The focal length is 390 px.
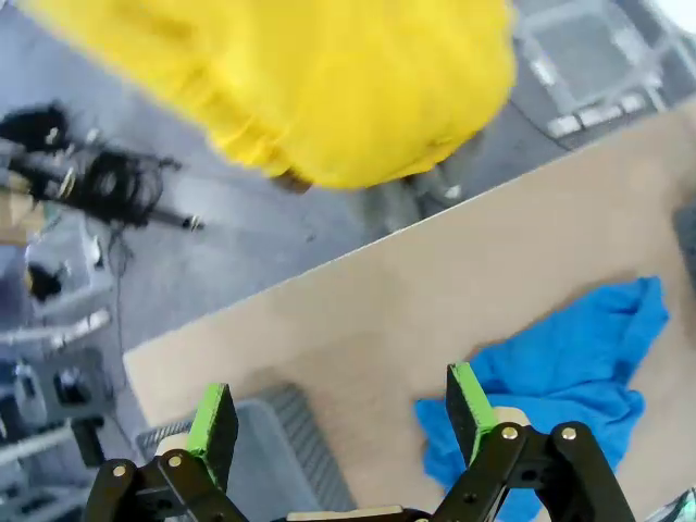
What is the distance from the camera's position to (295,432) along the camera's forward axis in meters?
0.423

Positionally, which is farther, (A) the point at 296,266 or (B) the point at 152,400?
(A) the point at 296,266

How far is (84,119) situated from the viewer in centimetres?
170.8

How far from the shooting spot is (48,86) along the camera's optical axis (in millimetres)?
1816

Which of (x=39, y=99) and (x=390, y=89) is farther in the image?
(x=39, y=99)

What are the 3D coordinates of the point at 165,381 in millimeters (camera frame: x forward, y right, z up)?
(561, -289, -186)

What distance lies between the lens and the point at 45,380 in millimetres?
1261

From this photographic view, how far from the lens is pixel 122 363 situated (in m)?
1.588

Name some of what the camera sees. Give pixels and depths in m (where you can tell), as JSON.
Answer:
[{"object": "yellow hoodie", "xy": [327, 76]}, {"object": "table", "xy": [435, 273], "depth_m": 0.490}, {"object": "grey mesh basket", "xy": [277, 440]}, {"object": "blue shirt", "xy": [560, 375], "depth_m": 0.410}]

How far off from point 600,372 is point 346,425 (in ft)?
1.114

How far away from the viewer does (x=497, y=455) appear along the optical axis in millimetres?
86

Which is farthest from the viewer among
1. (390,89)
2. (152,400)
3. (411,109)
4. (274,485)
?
(152,400)

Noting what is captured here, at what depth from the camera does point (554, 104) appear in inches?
50.65

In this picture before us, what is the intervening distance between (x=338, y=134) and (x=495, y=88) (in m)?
0.223

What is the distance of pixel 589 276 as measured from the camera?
0.451 meters

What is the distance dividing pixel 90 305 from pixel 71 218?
439 millimetres

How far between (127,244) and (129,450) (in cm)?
100.5

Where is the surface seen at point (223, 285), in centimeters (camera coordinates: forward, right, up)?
(149.0, -48.7, -8.4)
